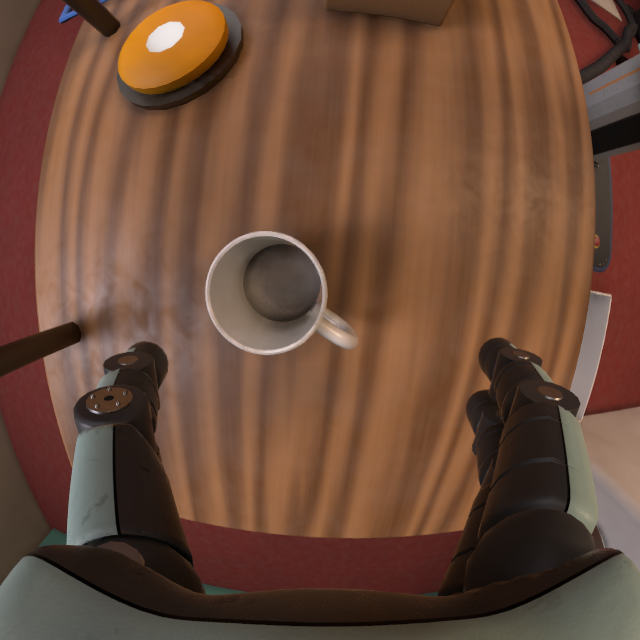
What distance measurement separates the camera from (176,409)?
0.312 metres

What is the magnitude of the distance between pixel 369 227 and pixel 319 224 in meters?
0.045

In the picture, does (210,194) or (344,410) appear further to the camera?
(344,410)

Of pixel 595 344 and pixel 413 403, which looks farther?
pixel 595 344

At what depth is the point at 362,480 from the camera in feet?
1.073

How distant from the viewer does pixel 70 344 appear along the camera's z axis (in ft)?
0.920

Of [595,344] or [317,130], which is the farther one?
[595,344]

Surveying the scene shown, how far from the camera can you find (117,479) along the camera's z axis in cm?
5.4

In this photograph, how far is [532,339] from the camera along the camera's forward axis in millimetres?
292

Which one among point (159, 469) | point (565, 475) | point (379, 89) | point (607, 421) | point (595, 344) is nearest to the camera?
point (565, 475)

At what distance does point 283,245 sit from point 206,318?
0.336 ft

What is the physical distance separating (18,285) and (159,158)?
1585 millimetres

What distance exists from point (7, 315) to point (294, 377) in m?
1.840

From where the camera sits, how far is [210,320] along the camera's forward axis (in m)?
0.292

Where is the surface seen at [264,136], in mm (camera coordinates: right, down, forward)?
(-52, -170, 256)

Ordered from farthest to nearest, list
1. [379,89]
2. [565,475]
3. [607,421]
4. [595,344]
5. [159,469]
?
[607,421]
[595,344]
[379,89]
[159,469]
[565,475]

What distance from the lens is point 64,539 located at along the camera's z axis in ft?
4.572

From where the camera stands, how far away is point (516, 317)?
0.287 m

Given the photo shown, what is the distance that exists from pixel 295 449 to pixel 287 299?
0.162 meters

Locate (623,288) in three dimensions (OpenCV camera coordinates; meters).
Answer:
(1.495, -0.155, 1.037)

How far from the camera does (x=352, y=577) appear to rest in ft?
4.550

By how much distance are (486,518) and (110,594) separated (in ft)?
0.211

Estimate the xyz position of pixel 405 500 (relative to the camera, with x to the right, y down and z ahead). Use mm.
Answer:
(105, 222, 334)
